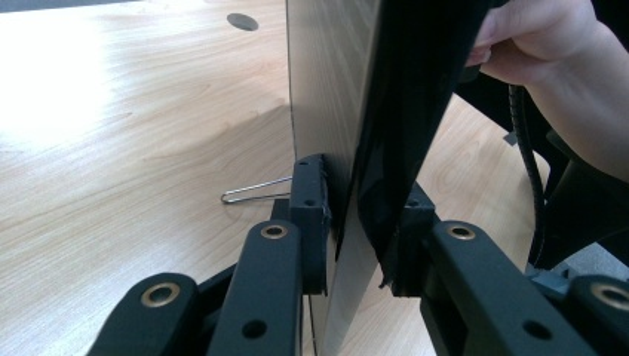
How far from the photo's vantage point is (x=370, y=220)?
75 millimetres

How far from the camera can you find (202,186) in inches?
11.54

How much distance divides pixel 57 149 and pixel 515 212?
20.52 inches

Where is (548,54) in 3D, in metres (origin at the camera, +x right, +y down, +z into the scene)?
(0.155, -0.082, 0.212)

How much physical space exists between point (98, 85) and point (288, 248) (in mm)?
351

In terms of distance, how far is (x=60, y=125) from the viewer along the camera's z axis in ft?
0.926

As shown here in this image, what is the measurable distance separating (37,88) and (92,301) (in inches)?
8.57

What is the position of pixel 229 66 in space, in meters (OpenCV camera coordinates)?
(-0.111, -0.146, 0.418)

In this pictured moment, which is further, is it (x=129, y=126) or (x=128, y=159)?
(x=129, y=126)

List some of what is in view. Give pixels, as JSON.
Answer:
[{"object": "board", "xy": [327, 97]}]

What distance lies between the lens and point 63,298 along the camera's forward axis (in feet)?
0.679

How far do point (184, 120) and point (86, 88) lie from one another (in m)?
0.098

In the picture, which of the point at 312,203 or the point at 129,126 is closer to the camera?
the point at 312,203

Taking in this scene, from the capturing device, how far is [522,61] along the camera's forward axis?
0.226 m

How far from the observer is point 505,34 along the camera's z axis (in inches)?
6.94

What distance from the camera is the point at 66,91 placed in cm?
30.6

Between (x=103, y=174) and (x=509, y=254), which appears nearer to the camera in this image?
(x=103, y=174)

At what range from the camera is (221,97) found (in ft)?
1.232
